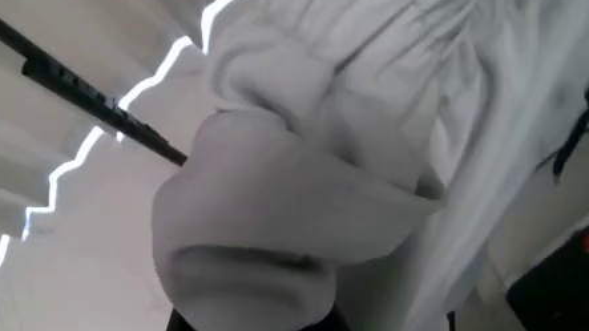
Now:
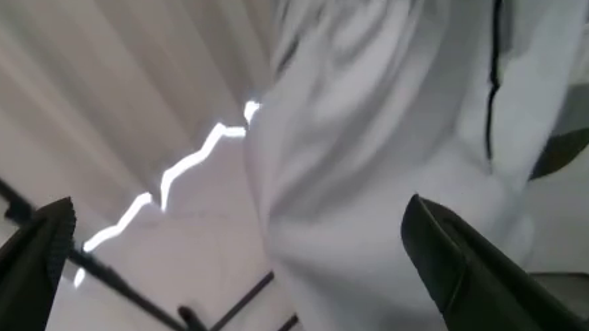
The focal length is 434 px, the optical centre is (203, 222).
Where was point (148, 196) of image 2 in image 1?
[187, 39]
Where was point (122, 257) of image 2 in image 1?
[161, 114]
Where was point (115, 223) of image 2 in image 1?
[153, 74]
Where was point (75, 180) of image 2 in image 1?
[104, 24]
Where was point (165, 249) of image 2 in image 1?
[207, 100]
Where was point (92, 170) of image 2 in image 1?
[122, 11]
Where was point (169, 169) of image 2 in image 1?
[210, 5]
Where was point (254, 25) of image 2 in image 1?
out of view
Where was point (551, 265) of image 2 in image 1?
out of view
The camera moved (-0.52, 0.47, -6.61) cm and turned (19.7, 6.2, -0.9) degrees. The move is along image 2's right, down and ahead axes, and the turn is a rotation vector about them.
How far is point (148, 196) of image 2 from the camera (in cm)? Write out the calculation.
Match in image 1: (187, 39)
Lens distortion: small
Without the rotation = (187, 39) rotated by (-19.7, -6.2, 0.9) degrees = (144, 197)
Disparity in x = 144 - 148 = -4 px, too small to triangulate
Estimated depth: about 152.5 cm
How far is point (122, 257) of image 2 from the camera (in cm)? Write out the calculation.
Match in image 1: (161, 114)
Lens distortion: small
Without the rotation = (161, 114) rotated by (-19.7, -6.2, 0.9) degrees = (115, 264)
Disparity in x = 115 - 122 = -7 px, too small to triangulate
Estimated depth: about 149.1 cm
